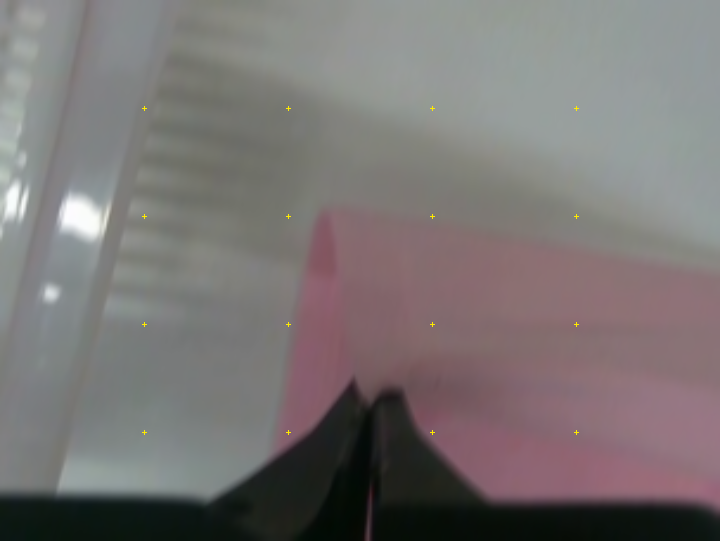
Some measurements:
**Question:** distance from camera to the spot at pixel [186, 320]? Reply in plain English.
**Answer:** The distance from the camera to the spot at pixel [186, 320] comes out to 21.8 centimetres.

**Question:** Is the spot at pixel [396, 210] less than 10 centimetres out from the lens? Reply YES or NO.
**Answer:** NO

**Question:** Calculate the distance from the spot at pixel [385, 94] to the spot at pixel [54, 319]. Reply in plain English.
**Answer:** The spot at pixel [54, 319] lies at a distance from the spot at pixel [385, 94] of about 12.9 centimetres.

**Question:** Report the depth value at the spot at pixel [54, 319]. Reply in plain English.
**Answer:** The spot at pixel [54, 319] appears at a camera distance of 21.1 centimetres.

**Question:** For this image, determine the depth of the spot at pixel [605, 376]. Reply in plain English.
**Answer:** Measured from the camera, the spot at pixel [605, 376] is 23.4 centimetres away.

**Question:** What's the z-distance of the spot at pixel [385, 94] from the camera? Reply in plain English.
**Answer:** The picture puts the spot at pixel [385, 94] at a depth of 22.3 centimetres.

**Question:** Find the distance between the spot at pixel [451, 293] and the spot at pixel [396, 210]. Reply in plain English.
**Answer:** The spot at pixel [451, 293] and the spot at pixel [396, 210] are 3.5 centimetres apart.

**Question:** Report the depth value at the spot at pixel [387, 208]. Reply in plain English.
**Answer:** The distance between the lens and the spot at pixel [387, 208] is 22.6 centimetres.

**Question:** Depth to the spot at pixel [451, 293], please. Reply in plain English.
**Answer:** The range from the camera to the spot at pixel [451, 293] is 22.8 centimetres.

